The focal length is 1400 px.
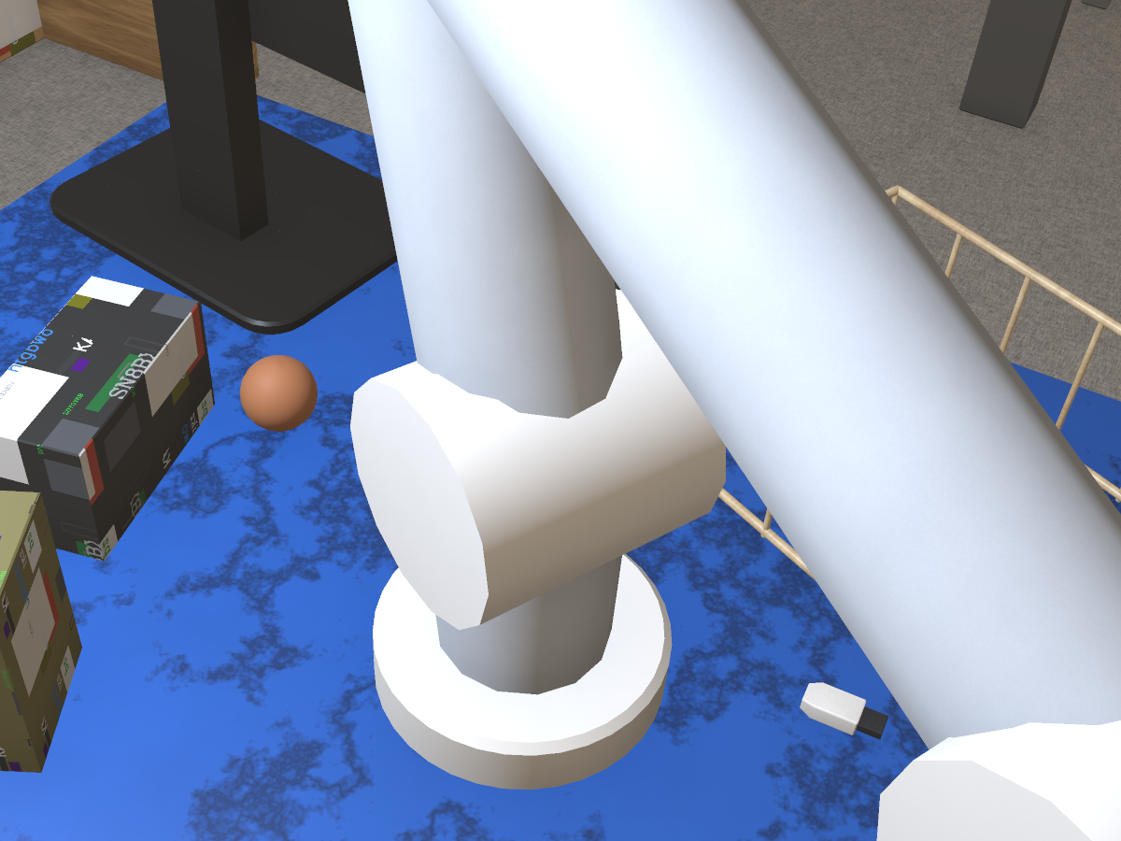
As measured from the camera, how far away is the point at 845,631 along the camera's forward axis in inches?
28.09

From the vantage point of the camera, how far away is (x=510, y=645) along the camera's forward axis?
607mm

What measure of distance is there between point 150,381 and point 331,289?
0.595 ft

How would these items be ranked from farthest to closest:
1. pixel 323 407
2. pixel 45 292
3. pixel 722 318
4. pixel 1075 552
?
pixel 45 292 > pixel 323 407 > pixel 722 318 > pixel 1075 552

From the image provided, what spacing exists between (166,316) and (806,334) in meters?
0.453

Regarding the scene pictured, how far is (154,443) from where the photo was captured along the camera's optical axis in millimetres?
739

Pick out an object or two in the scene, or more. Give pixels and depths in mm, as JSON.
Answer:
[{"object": "plug", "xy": [842, 710], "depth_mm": 665}, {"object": "box", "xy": [104, 408], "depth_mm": 687}]

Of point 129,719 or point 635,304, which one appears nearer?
point 635,304

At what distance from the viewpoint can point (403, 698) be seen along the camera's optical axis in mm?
627

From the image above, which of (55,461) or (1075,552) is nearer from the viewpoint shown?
(1075,552)

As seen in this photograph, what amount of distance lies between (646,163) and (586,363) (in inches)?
5.55

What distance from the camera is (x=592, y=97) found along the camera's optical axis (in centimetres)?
40.7

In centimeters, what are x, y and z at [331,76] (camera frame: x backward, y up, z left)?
(-80.7, 19.9, 13.2)

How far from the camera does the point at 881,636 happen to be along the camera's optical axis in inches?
15.30

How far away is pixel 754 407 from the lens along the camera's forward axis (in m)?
0.396

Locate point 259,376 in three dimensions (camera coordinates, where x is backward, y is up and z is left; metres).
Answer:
(-0.766, 0.024, 0.165)

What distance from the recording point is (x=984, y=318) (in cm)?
195.6

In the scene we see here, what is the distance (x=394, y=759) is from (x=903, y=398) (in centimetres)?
35.1
